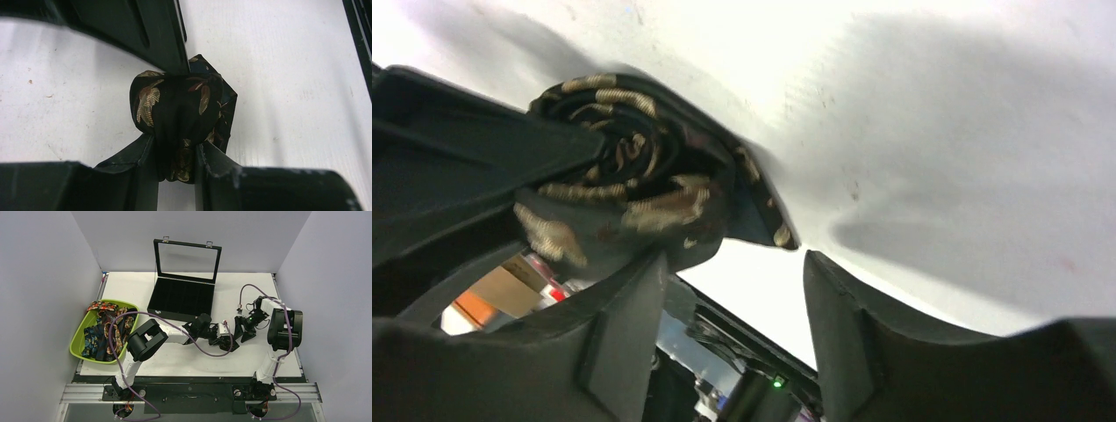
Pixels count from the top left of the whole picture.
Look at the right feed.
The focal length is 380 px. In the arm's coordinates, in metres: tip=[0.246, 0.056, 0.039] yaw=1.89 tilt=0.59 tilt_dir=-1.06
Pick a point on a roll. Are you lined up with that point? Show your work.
Roll: pixel (636, 175)
Going straight down, the gripper lands at: (764, 216)
Offset right in the picture ≈ -0.039 m
Offset up in the picture ≈ 0.028 m
Picture right, in the arm's axes = (cos(yaw), sin(yaw)) = (cos(1.89), sin(1.89)) = (-0.314, 0.949)
Picture up, in the arm's axes = (-sin(yaw), cos(yaw)) = (-0.949, -0.314)
Move = offset right * picture right + offset up * picture up = -0.039 * (-0.314, 0.949) + 0.028 * (-0.949, -0.314) = (-0.014, -0.046) m
New position = tip + move = (0.246, 0.056) + (-0.014, -0.046) = (0.232, 0.010) m
Distance to move = sqrt((-0.014)^2 + (-0.046)^2) = 0.048 m
Lined up (within 0.02 m)? 0.048 >= 0.02, so no
